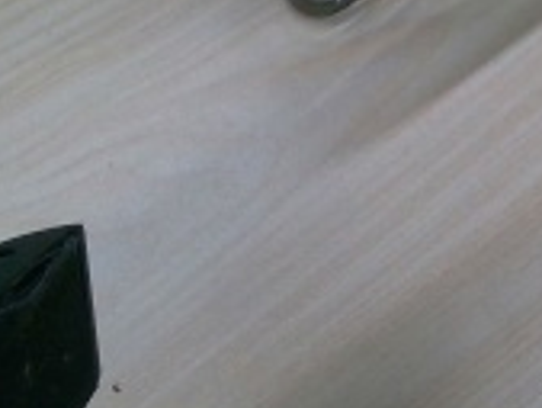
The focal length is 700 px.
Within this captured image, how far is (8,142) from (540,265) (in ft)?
0.45

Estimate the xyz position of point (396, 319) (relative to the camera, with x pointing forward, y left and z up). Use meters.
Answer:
(0.164, -0.030, -0.028)

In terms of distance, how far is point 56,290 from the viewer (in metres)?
0.09

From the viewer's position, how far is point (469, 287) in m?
0.17

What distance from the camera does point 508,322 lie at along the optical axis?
0.16 m

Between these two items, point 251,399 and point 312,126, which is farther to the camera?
point 312,126

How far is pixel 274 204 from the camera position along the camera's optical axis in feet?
0.58

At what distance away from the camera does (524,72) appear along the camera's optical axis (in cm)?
18.2

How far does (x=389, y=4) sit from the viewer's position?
19.1 cm

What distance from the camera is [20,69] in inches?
7.65

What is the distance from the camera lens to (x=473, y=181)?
173 mm

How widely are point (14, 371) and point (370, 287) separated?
0.337 ft

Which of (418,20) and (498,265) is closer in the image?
(498,265)

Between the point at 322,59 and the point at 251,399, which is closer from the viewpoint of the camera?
the point at 251,399

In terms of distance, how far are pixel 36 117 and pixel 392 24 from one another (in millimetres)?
97

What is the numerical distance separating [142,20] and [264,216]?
6.6cm

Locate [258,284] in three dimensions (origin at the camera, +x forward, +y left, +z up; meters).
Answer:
(0.170, 0.003, -0.019)

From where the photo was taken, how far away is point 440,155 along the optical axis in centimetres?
17.6

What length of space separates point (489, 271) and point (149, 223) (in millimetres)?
85

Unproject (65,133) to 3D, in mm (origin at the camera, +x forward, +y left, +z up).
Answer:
(187, 52, 18)
